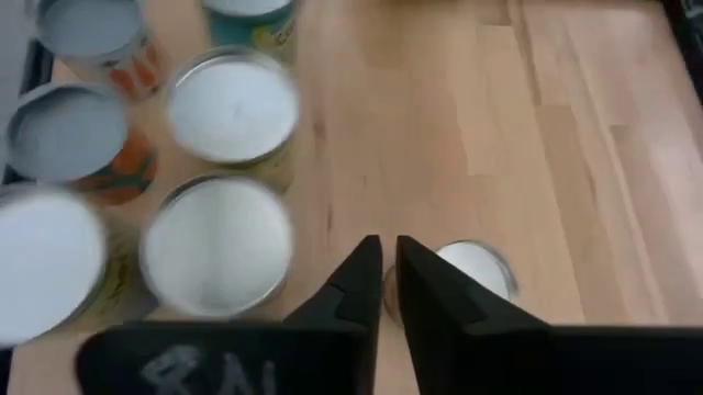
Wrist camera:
Prompt: Is the white-topped can at (x=233, y=105) neither left of the centre nor in the exact middle of the photo?
Response: no

Prompt: If x were measured rightward from the left edge, which of the pineapple-labelled can at (x=71, y=281) and the image centre would have the higher x, the object or the centre?
Response: the centre

Prompt: Would a robot be mistaken if it reported that the white-topped can at (x=233, y=105) appears left of the pineapple-labelled can at (x=71, y=281) in the camera image?
Response: yes

